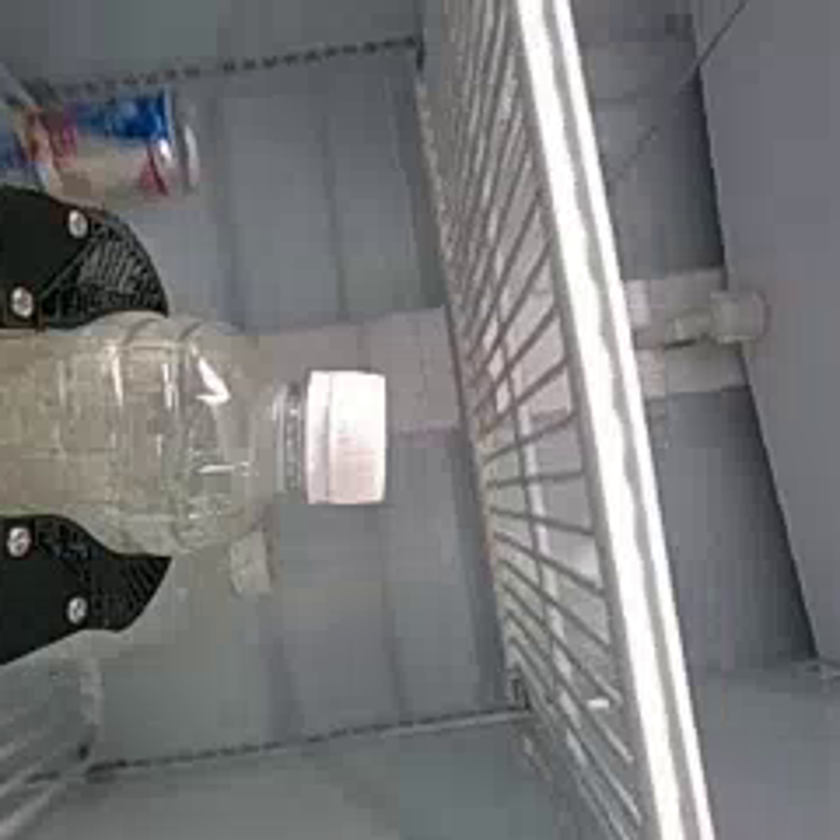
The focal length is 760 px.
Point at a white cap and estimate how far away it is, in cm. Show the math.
Position in the image: (348, 435)
Edges: (344, 372), (344, 502)
Size in pixels = 502 - 372 = 130 px
Physical size: about 2.8 cm
Depth = focal length * physical size / size in pixels = 760 * 2.8 / 130 = 16.4 cm
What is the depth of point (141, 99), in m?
0.380
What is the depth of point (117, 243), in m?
0.160
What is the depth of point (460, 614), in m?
0.533
